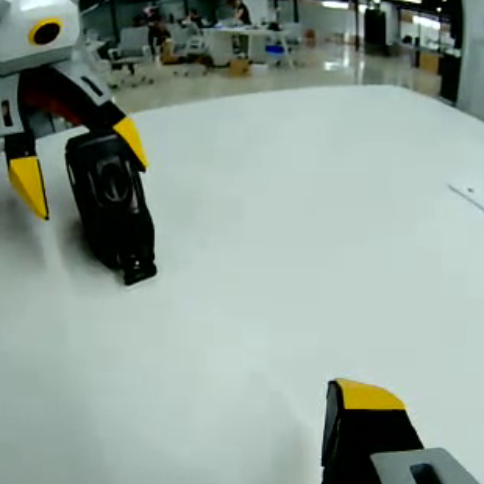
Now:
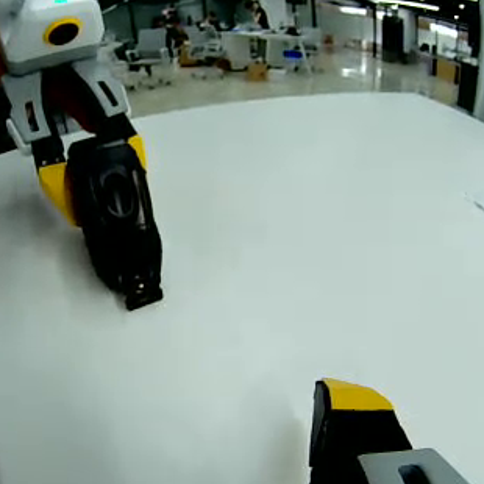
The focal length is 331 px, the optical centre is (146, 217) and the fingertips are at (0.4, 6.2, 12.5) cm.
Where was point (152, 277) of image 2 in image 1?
[146, 255]
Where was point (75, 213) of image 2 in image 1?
[76, 199]
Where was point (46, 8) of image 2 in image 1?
[30, 9]
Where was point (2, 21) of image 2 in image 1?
out of view
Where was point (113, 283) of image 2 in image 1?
[111, 262]
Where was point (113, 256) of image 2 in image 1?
[111, 238]
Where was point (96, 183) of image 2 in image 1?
[93, 172]
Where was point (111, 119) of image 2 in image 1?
[101, 108]
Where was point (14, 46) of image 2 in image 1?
[0, 46]
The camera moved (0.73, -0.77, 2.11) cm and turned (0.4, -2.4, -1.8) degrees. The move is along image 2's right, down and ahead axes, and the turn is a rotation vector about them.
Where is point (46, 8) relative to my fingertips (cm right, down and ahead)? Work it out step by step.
Same point in image 1: (30, 9)
Lens distortion: too large to triangulate
Depth by eye ≈ 17.7 cm
Right of the camera ≈ -6.5 cm
Down from the camera ≈ -13.6 cm
From the fingertips = (right, down, depth) - fingertips = (-6.5, -13.6, 17.7) - (0.4, 6.2, 12.5) = (-6.9, -19.8, 5.2) cm
Between the fingers? no
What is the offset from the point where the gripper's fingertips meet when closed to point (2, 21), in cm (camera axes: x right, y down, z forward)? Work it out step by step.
Same point in image 1: out of view, so can't triangulate
Depth by eye ≈ 19.5 cm
Right of the camera ≈ -10.5 cm
Down from the camera ≈ -14.4 cm
From the fingertips = (right, down, depth) - fingertips = (-10.5, -14.4, 19.5) - (0.4, 6.2, 12.5) = (-10.9, -20.6, 7.0) cm
Between the fingers? no
